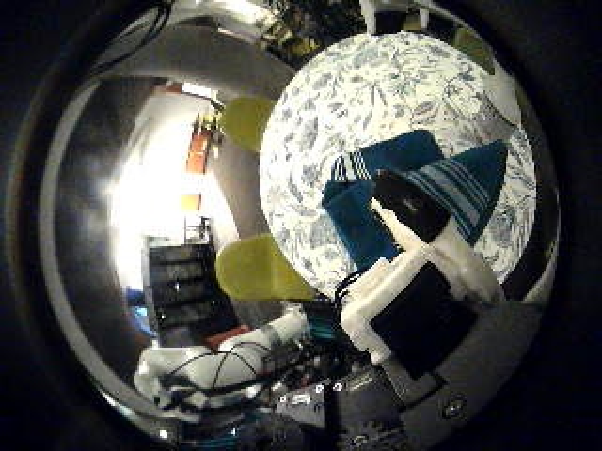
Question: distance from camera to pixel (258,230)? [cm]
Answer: 208.7 centimeters

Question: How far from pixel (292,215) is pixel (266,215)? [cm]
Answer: 15.2 centimeters

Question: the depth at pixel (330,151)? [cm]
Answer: 36.7 centimeters

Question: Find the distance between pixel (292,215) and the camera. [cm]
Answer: 46.1 centimeters

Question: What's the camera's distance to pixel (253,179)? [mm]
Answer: 2254 millimeters

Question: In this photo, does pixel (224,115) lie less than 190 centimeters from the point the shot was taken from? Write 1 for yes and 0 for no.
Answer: 1

